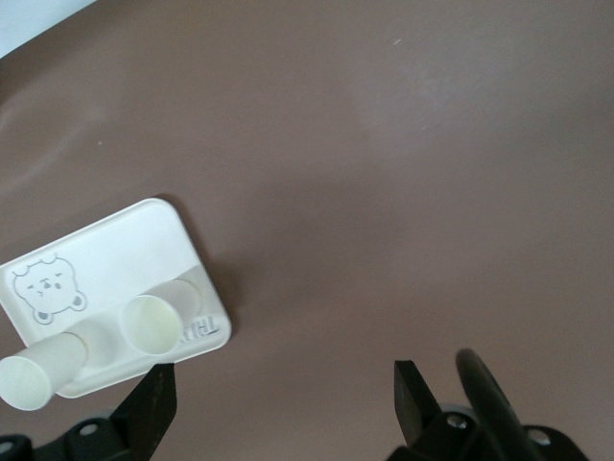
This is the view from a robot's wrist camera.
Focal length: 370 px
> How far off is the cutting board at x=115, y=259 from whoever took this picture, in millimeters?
505 mm from the camera.
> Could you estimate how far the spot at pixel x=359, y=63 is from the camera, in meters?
Roughly 0.420 m.
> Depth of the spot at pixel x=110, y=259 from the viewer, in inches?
Roughly 19.9 in.
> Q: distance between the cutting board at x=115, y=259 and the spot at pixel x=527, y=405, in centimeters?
The distance is about 58.5 cm.
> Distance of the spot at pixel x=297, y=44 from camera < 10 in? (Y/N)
N
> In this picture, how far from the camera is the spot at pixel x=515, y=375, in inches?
Its depth is about 18.8 in.
